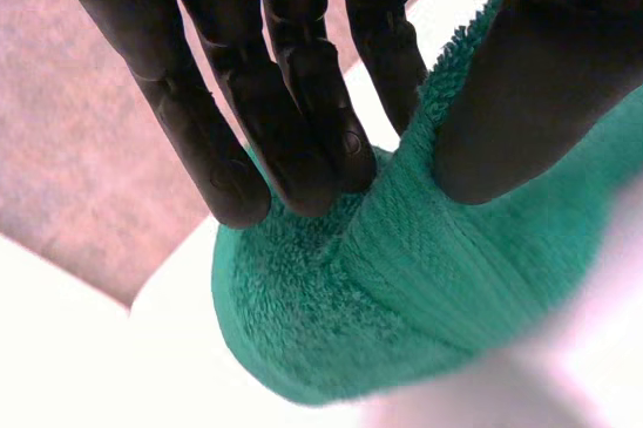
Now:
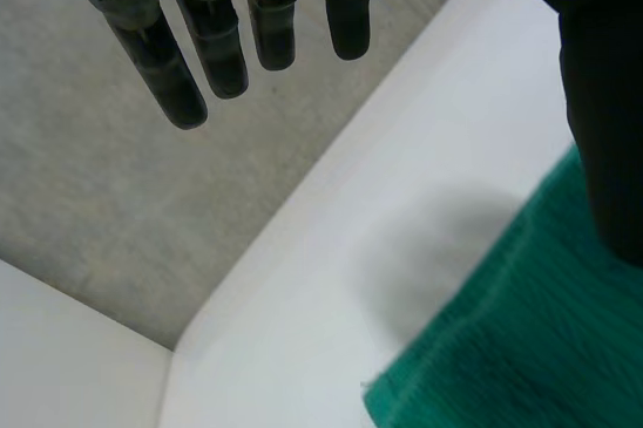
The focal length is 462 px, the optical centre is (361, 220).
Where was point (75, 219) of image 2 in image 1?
[46, 185]
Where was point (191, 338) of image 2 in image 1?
[151, 295]
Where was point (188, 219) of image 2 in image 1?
[152, 192]
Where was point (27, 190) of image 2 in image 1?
[2, 155]
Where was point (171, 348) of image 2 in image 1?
[128, 304]
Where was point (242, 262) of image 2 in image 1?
[198, 232]
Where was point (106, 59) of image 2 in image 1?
[89, 44]
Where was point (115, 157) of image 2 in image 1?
[90, 133]
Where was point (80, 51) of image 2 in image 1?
[66, 34]
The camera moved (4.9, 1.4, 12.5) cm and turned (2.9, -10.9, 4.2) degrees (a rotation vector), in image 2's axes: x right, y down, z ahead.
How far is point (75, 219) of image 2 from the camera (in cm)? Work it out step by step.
Match in image 1: (46, 185)
Lens distortion: small
With the camera's turn undone = (46, 185) rotated by (-2.9, 10.9, -4.2) degrees = (161, 229)
Disparity in x = 161 - 75 = 86 px
Pixels from centre = 161 - 361 = -200 px
Depth = (focal length * move right - pixels from centre * move ahead) / disparity = (462 * 4.9 - (-200) * 12.5) / 86 = (2263.8 - (-2500)) / 86 = 4763.8 / 86 = 55.4 cm
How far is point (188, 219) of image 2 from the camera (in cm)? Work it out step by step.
Match in image 1: (152, 192)
Lens distortion: small
With the camera's turn undone = (152, 192) rotated by (-2.9, 10.9, -4.2) degrees = (250, 228)
Disparity in x = 250 - 188 = 62 px
Pixels from centre = 250 - 361 = -111 px
Depth = (focal length * move right - pixels from centre * move ahead) / disparity = (462 * 4.9 - (-111) * 12.5) / 62 = (2263.8 - (-1387.5)) / 62 = 3651.3 / 62 = 58.9 cm
